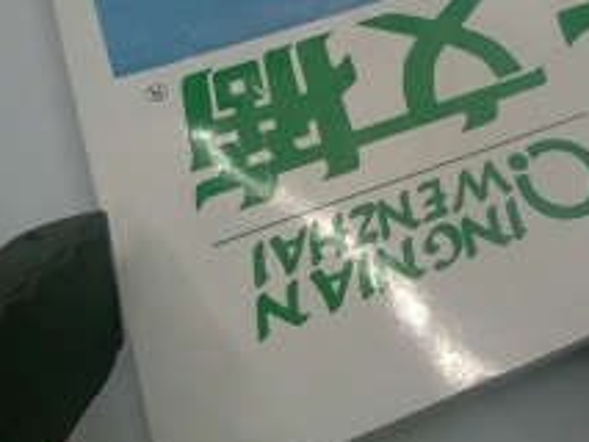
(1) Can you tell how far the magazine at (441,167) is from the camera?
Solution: 110 millimeters.
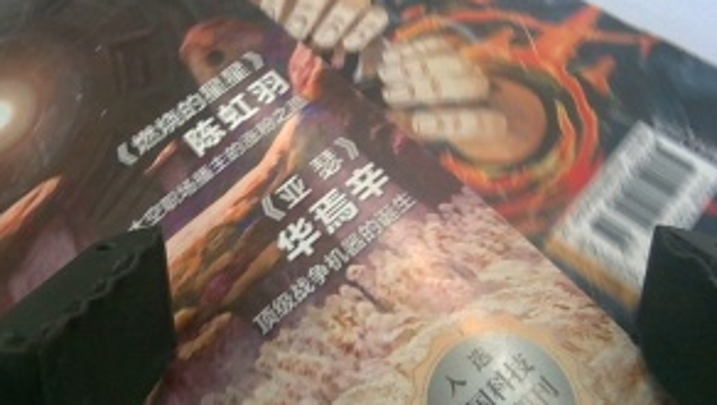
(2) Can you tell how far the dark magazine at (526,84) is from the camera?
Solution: 128 millimeters.
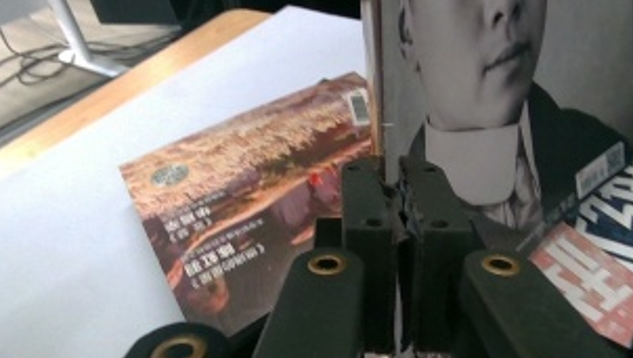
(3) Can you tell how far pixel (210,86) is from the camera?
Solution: 432 millimeters.
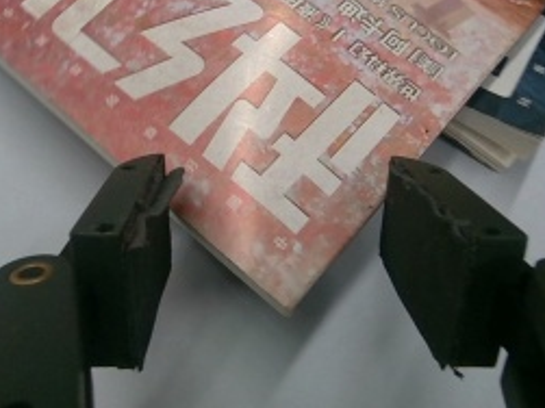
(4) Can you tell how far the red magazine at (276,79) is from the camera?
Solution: 107 millimeters.
